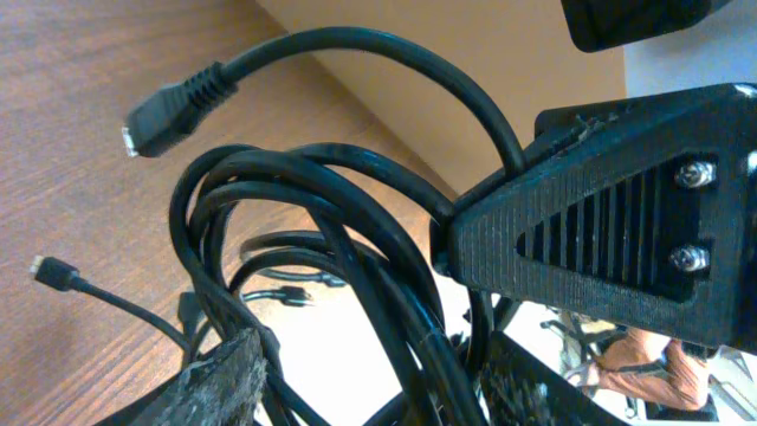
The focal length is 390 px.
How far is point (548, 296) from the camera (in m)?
0.093
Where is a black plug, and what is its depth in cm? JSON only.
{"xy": [163, 120], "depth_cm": 10.2}
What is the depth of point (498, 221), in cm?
8.7
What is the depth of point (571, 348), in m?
2.609
